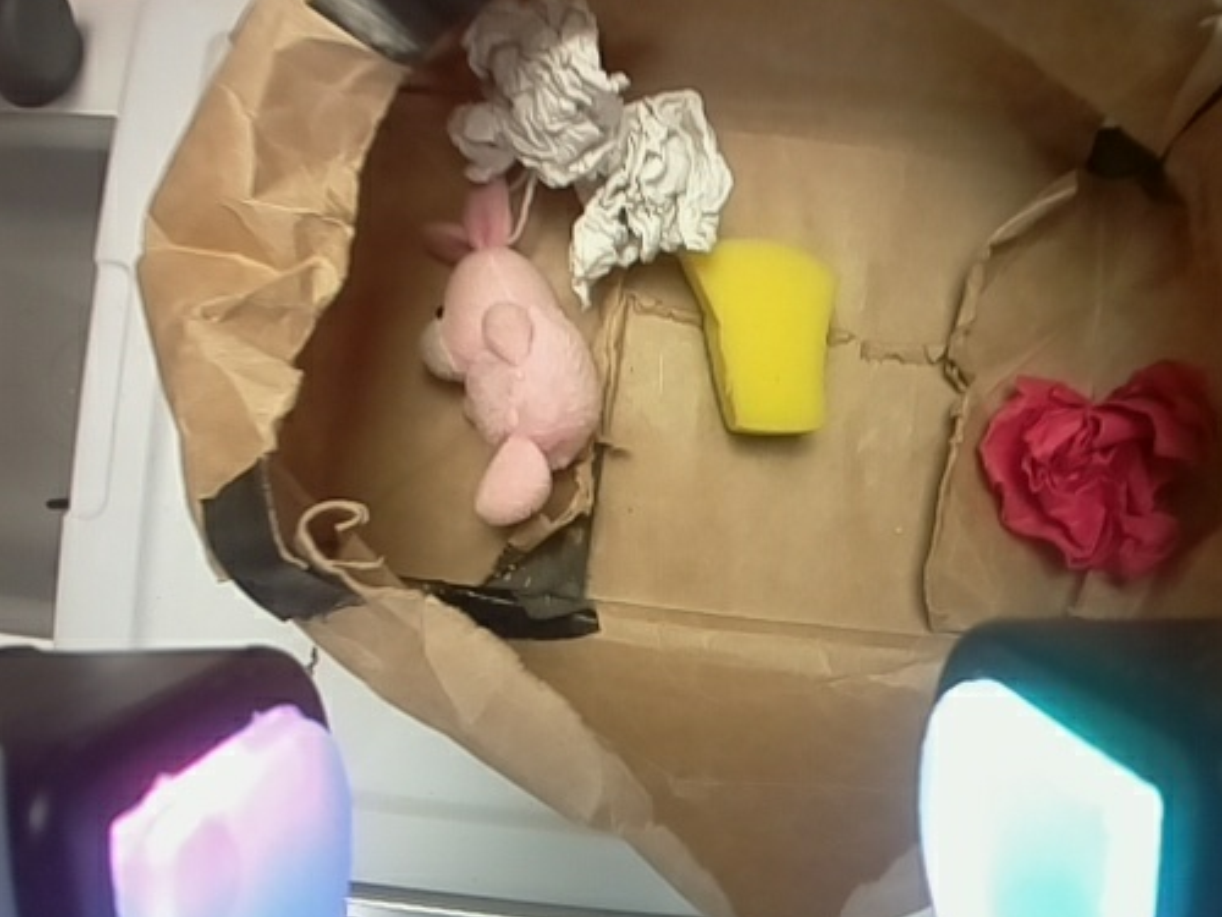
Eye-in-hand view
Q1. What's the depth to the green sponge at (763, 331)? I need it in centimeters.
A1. Somewhere near 21.7 cm.

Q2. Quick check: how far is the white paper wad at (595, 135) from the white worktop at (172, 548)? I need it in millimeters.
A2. Just about 178 mm.

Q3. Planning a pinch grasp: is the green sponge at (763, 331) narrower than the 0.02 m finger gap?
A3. no

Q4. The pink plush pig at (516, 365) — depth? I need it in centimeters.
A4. Somewhere near 20.0 cm.

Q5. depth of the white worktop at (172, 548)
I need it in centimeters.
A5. About 24.4 cm.

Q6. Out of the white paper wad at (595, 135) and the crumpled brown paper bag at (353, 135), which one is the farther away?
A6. The white paper wad is the more distant one.

